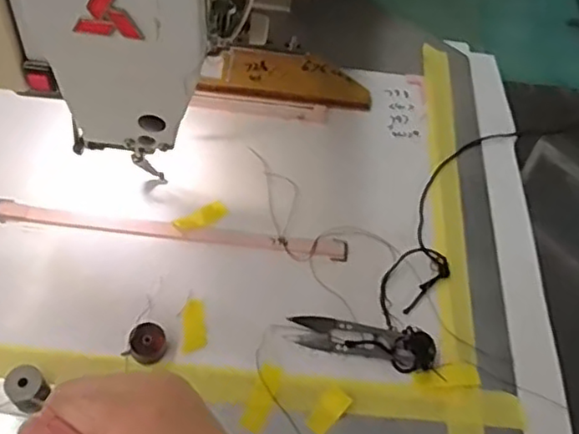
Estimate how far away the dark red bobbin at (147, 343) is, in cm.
43.6
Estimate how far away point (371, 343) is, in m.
0.43
